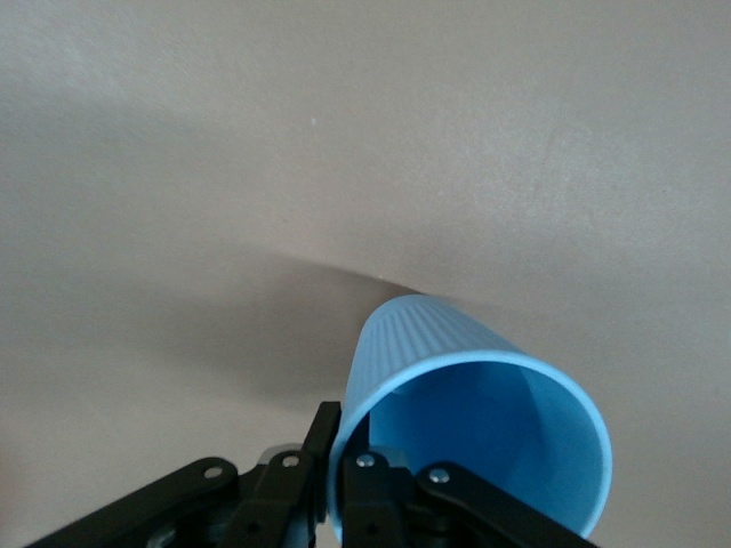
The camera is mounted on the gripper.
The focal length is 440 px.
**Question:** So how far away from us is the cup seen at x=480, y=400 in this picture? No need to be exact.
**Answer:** I'd estimate 20 cm.

